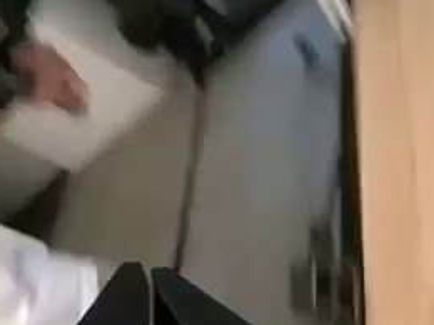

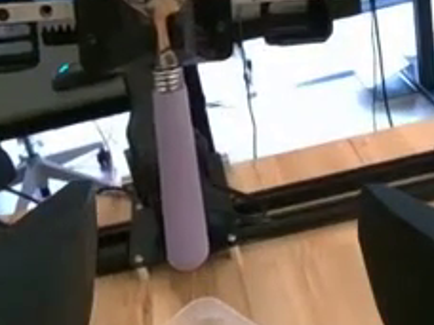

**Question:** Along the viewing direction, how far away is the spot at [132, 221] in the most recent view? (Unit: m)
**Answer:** 0.758 m

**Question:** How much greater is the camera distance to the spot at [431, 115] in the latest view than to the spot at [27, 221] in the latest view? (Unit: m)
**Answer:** 2.515 m

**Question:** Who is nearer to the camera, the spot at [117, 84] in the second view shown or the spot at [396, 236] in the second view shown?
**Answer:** The spot at [396, 236] in the second view shown

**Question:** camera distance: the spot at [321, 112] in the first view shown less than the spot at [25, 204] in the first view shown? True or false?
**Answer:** True

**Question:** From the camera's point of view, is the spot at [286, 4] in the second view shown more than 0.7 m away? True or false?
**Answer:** False

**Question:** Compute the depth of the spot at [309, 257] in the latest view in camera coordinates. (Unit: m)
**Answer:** 0.682 m

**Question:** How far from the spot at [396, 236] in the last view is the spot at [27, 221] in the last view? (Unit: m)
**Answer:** 0.054 m

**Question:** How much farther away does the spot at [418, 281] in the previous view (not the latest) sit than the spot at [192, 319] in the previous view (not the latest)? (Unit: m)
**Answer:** 0.338 m

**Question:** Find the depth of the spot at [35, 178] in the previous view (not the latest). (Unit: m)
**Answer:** 3.038 m

